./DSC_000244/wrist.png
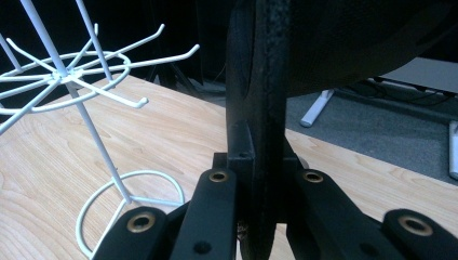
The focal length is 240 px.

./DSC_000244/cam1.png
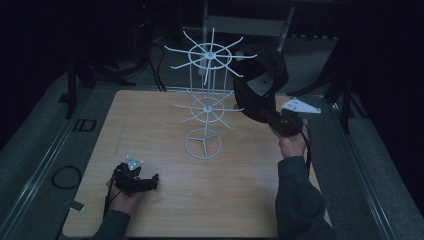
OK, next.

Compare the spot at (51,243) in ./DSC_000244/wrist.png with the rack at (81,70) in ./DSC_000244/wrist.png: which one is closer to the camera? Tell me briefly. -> The rack at (81,70) in ./DSC_000244/wrist.png is in front.
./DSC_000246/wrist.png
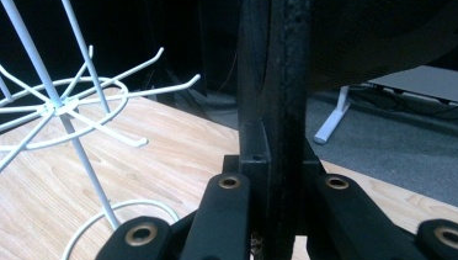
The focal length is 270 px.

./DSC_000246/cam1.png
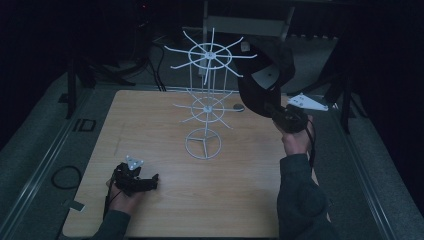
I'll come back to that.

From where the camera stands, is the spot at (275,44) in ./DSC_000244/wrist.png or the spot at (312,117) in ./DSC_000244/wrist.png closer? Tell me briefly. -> The nearer one is the spot at (275,44) in ./DSC_000244/wrist.png.
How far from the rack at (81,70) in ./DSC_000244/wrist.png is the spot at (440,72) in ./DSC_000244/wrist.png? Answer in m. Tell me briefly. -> That's roughly 1.69 m.
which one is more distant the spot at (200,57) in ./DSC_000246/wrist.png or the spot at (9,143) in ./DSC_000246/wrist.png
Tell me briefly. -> The spot at (200,57) in ./DSC_000246/wrist.png is farther.
